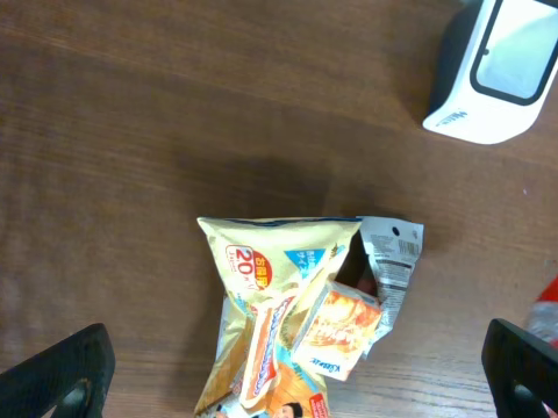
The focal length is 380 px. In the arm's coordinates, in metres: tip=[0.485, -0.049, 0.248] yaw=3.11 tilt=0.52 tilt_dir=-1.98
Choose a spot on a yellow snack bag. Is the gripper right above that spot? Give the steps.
Yellow snack bag: at (278, 256)
Where the gripper would land: (246, 261)
Error right in the picture ≈ 0.024 m
Error up in the picture ≈ 0.004 m
Picture right, in the arm's axes = (cos(yaw), sin(yaw)) = (cos(3.11), sin(3.11)) = (-1.000, 0.032)
Picture up, in the arm's axes = (-sin(yaw), cos(yaw)) = (-0.032, -1.000)
Move = error right · picture right + error up · picture up = 0.024 · (-1.000, 0.032) + 0.004 · (-0.032, -1.000) = (-0.024, -0.003) m
Target = tip + move = (0.485, -0.049) + (-0.024, -0.003) = (0.461, -0.052) m
Distance to move = √((-0.024)² + (-0.003)²) = 0.024 m
Lined up (within 0.02 m)? 0.024 ≥ 0.02, so no
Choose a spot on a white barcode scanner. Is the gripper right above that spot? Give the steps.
White barcode scanner: at (507, 35)
Where the gripper would land: (246, 261)
Error right in the picture ≈ 0.213 m
Error up in the picture ≈ 0.188 m
Picture right, in the arm's axes = (cos(yaw), sin(yaw)) = (cos(3.11), sin(3.11)) = (-1.000, 0.032)
Picture up, in the arm's axes = (-sin(yaw), cos(yaw)) = (-0.032, -1.000)
Move = error right · picture right + error up · picture up = 0.213 · (-1.000, 0.032) + 0.188 · (-0.032, -1.000) = (-0.219, -0.181) m
Target = tip + move = (0.485, -0.049) + (-0.219, -0.181) = (0.266, -0.230) m
Distance to move = √((-0.219)² + (-0.181)²) = 0.284 m
Lined up (within 0.02 m)? 0.284 ≥ 0.02, so no
